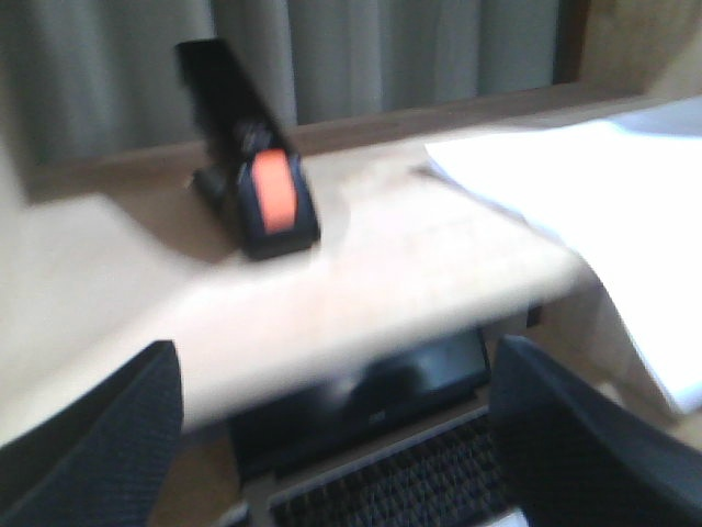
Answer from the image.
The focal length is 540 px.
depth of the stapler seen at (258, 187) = 26.9cm
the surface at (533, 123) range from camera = 48.0cm
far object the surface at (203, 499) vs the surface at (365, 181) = the surface at (203, 499)
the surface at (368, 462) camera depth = 53.4cm
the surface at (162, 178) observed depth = 40.0cm
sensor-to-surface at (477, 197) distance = 34.3cm
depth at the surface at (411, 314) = 24.0cm
